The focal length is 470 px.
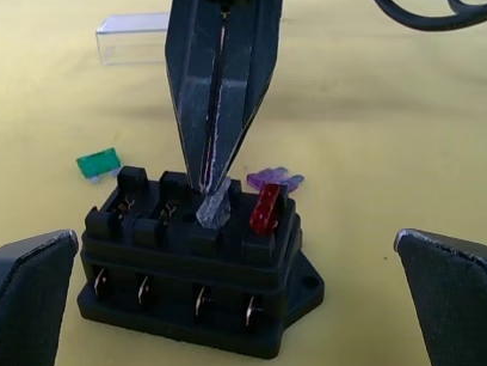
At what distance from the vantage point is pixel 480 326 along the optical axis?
7.7 cm

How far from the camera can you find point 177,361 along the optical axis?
128 millimetres

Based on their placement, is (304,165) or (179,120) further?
(304,165)

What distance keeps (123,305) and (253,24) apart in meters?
0.091

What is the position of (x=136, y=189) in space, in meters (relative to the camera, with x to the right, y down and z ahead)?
(-0.035, 0.002, 0.149)

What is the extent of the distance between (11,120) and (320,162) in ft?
0.575

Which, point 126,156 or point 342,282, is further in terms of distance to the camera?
point 126,156

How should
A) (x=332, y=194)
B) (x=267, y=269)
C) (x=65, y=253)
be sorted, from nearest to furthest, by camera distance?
(x=65, y=253), (x=267, y=269), (x=332, y=194)

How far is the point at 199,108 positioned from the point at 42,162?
0.121 m

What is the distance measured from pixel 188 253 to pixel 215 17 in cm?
6.9

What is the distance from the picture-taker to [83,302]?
139 millimetres

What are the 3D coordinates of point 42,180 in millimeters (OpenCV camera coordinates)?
(-92, -2, 205)

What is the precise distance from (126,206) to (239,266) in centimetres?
4.3

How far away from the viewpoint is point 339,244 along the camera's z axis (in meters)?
0.163

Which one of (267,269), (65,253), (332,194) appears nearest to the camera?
(65,253)

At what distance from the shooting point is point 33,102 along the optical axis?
0.274 metres

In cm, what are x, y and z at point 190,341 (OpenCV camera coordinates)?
(-1.6, 4.6, 13.3)

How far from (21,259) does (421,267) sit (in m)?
0.076

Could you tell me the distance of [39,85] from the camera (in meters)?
0.294

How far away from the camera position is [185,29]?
137 mm

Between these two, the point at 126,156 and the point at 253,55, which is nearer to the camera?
the point at 253,55

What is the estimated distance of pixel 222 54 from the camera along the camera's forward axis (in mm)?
134

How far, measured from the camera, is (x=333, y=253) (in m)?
0.160
